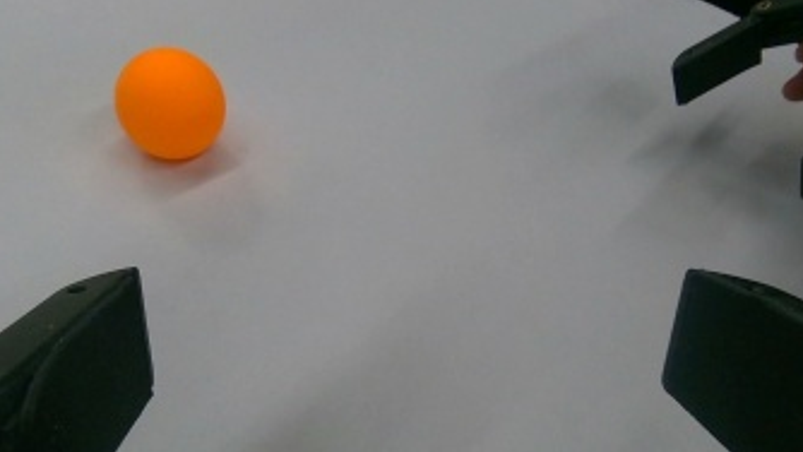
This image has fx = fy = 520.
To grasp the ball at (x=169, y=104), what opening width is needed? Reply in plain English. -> I'd say 38 millimetres.
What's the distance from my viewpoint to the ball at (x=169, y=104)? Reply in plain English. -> 185 millimetres, roughly.
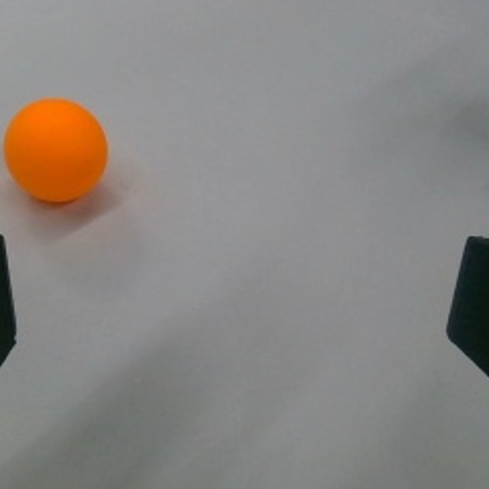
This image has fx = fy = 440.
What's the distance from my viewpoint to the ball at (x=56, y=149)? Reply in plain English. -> 164 millimetres, roughly.
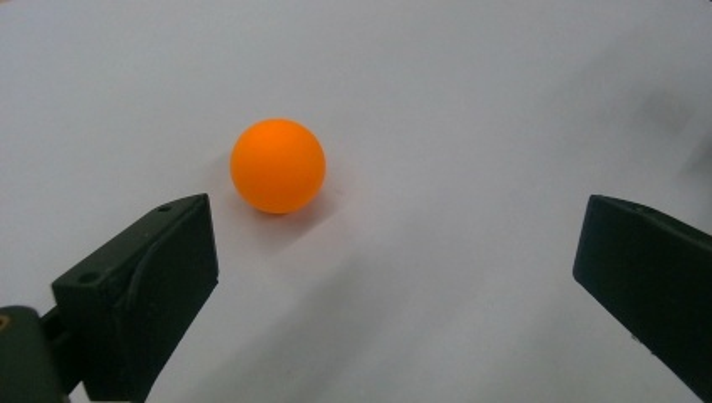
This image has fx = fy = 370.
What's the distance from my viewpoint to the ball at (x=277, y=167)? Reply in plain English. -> 144 millimetres, roughly.
